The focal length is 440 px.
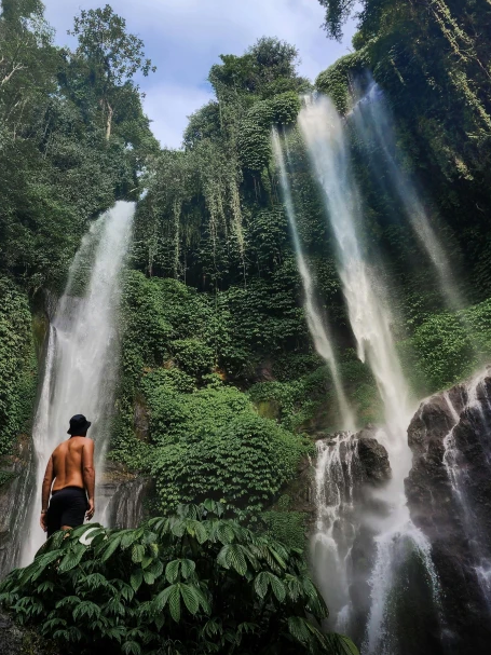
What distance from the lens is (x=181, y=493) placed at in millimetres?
9889

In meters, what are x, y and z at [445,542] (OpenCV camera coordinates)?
(3.37, 3.62, 7.41)

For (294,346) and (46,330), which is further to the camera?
(294,346)

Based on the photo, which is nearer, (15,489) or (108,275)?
(15,489)

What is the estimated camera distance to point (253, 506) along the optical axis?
9482 mm

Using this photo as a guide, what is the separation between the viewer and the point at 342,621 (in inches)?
281

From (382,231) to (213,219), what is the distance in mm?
6598

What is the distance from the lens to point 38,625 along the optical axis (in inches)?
114

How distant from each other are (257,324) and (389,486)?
306 inches

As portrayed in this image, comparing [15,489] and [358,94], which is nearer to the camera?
[15,489]

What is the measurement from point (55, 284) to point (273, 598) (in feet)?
40.6

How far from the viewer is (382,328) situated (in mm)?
14657

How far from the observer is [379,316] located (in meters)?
15.0

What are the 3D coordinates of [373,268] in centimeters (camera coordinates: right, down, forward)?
(465, -214, 1606)

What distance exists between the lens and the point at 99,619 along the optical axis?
2835 mm

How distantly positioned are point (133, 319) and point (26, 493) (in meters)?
6.23

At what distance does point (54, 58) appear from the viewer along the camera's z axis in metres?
21.7

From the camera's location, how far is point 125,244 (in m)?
18.1

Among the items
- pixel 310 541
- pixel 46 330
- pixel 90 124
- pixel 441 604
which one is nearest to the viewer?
pixel 441 604

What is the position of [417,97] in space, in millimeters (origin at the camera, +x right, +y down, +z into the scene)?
(5961, -7974, 15497)

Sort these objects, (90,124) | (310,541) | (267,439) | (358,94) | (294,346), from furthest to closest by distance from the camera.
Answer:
(90,124), (358,94), (294,346), (267,439), (310,541)

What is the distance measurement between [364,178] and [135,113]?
58.1 feet

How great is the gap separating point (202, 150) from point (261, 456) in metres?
14.6
